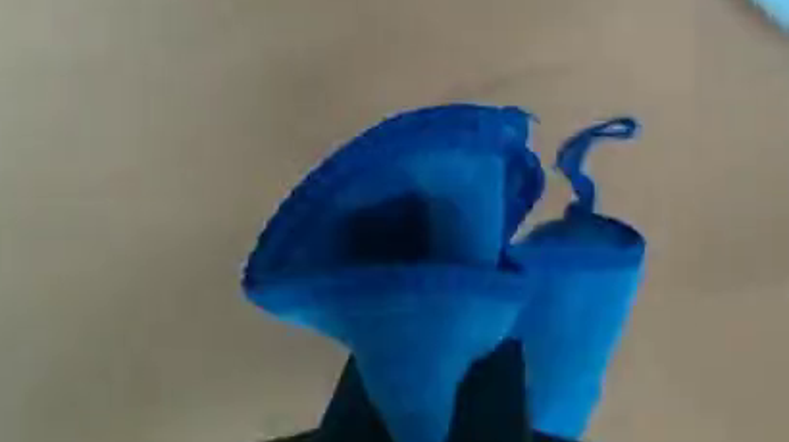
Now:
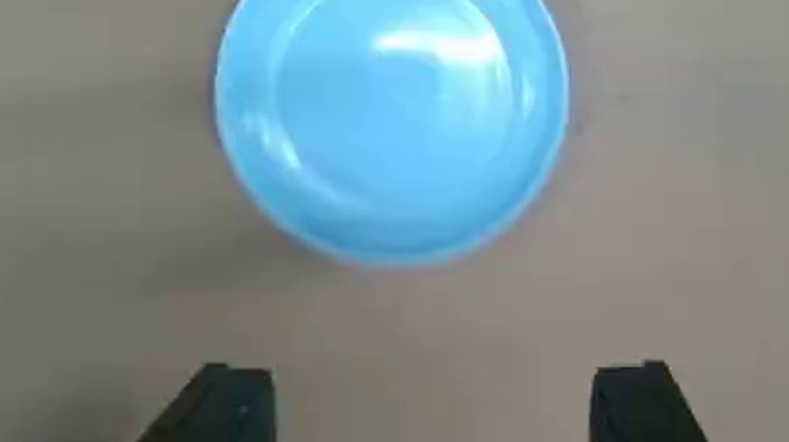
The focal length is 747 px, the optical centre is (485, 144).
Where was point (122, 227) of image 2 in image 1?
[566, 85]
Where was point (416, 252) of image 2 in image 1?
out of view
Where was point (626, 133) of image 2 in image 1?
out of view
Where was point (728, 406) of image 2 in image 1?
out of view
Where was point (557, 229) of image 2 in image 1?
out of view
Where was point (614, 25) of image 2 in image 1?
out of view
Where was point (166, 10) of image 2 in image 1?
out of view
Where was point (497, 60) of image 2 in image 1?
out of view
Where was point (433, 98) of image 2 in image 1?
out of view
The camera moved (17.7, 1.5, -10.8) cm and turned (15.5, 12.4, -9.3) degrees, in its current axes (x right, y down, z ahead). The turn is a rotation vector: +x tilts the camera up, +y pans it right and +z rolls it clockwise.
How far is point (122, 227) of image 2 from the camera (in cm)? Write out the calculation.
Match in image 1: (566, 85)
Lens distortion: small
Without the rotation = (566, 85) rotated by (-15.5, -12.4, 9.3) degrees = (395, 290)
Parallax in x = 395 − 122 = 273 px
Pixels from centre = 395 − 485 = -90 px
Depth = (focal length × move right − pixels from centre × move ahead) / parallax = (747 × 17.7 − (-90) × (-10.8)) / 273 = (13221.9 − 972) / 273 = 12249.9 / 273 = 44.9 cm
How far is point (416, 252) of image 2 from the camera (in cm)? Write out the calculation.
Match in image 1: out of view, so can't triangulate
Depth by eye ≈ 44.6 cm
